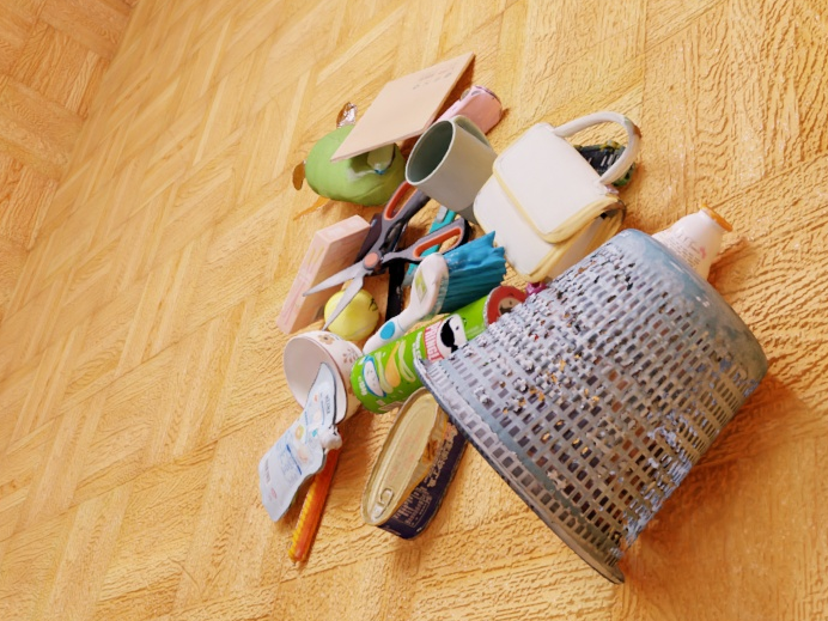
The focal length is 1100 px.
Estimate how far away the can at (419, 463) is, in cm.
109.0
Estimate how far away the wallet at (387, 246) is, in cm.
138.6
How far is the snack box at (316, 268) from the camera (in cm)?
137.9
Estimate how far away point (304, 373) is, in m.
1.250
